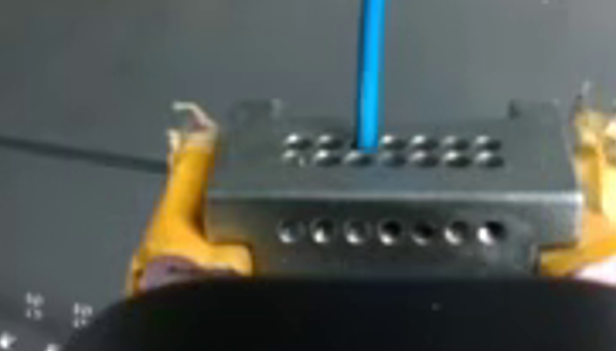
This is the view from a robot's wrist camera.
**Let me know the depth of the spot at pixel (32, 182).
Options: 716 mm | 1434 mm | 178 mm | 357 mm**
357 mm

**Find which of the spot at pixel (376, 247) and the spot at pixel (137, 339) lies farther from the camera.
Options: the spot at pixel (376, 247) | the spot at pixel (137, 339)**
the spot at pixel (376, 247)

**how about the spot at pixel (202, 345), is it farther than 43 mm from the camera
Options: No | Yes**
Yes

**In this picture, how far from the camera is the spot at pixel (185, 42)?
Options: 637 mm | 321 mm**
321 mm

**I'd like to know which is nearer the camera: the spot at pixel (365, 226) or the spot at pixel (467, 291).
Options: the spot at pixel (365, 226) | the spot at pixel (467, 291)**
the spot at pixel (467, 291)

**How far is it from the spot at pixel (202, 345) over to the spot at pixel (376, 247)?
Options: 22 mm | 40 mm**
40 mm

